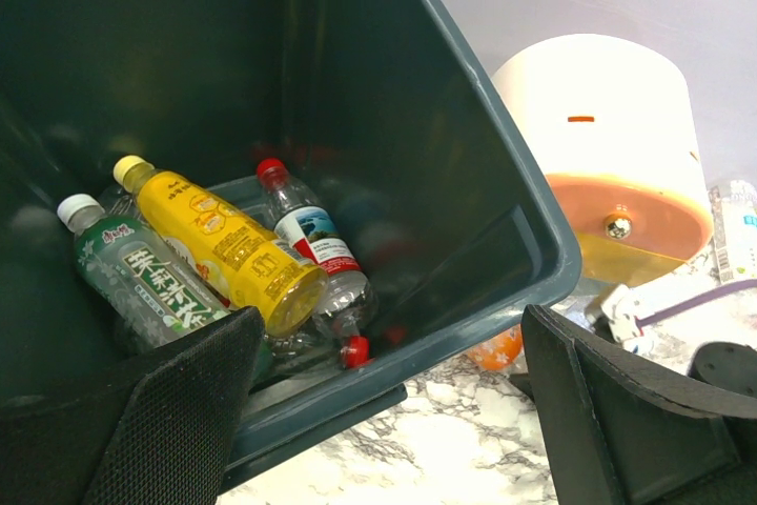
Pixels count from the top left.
So, the marble or the yellow bottle, which would you say is closer to the gripper's fingertips? Answer: The yellow bottle.
The yellow bottle remains still. In the picture, must the bin seen at 342,86 travel down or up to get to it? Answer: Down.
To widen the gripper's gap from the bin seen at 342,86, is a move to the left or to the right needed? Answer: Right.
